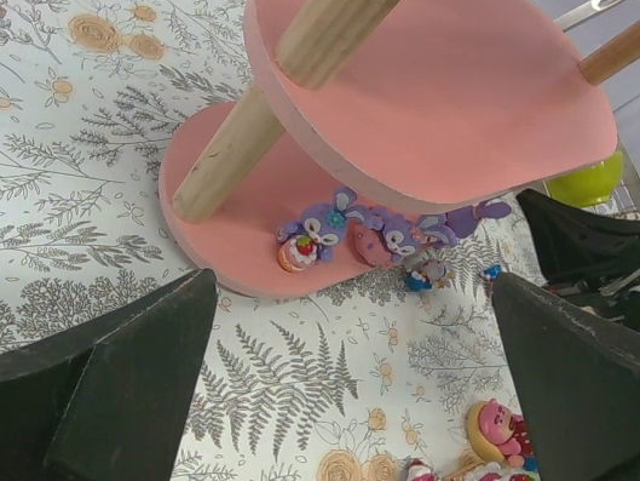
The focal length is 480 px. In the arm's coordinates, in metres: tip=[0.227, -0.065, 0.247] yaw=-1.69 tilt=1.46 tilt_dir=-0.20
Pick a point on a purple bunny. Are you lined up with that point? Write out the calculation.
Purple bunny: at (323, 222)
Going straight down, the gripper lands at: (151, 401)
Offset right in the picture ≈ 0.074 m
Offset up in the picture ≈ 0.123 m
Picture right, in the arm's axes = (cos(yaw), sin(yaw)) = (cos(-1.69), sin(-1.69)) = (-0.119, -0.993)
Picture up, in the arm's axes = (-sin(yaw), cos(yaw)) = (0.993, -0.119)
Move = offset right * picture right + offset up * picture up = 0.074 * (-0.119, -0.993) + 0.123 * (0.993, -0.119) = (0.113, -0.088) m
Target = tip + move = (0.227, -0.065) + (0.113, -0.088) = (0.340, -0.153) m
Distance to move = sqrt(0.113^2 + (-0.088)^2) = 0.143 m
Lined up (within 0.02 m)? 0.143 >= 0.02, so no
